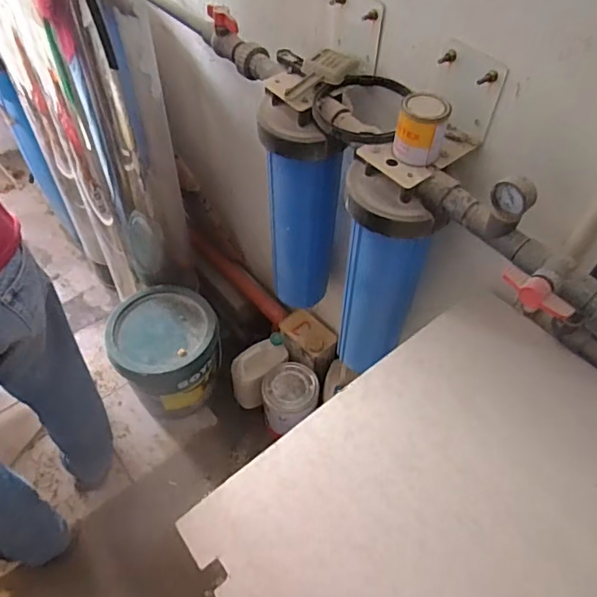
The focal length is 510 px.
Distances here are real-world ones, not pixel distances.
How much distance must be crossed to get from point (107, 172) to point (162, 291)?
384mm

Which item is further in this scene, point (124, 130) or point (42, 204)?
point (42, 204)

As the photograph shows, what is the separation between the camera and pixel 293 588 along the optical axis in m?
0.675

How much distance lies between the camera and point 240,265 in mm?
1817

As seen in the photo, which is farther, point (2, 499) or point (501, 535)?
point (2, 499)

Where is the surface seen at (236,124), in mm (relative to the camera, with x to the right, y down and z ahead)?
(-187, -523, 1520)

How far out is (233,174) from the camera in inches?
65.76

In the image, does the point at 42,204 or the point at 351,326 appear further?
the point at 42,204

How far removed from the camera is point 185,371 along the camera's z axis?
145.7 centimetres

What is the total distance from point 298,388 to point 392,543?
0.817 metres

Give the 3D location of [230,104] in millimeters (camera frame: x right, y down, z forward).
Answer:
(-200, -569, 1480)

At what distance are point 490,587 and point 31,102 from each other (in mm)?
1554

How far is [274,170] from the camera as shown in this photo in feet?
3.231

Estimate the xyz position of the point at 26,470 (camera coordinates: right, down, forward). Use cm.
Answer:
(-81.4, 51.5, 151.2)

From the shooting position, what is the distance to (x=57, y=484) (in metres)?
1.496

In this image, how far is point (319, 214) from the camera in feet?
3.529

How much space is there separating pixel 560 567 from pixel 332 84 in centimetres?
79.4

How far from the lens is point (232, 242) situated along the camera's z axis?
1.783m

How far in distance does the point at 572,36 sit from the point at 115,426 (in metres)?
1.558

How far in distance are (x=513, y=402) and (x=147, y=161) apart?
1054 mm

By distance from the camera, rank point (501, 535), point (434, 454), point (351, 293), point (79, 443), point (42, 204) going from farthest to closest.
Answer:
point (42, 204)
point (79, 443)
point (351, 293)
point (434, 454)
point (501, 535)

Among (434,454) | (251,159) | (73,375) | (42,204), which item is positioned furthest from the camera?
(42,204)

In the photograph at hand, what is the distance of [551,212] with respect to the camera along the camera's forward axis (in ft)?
2.551
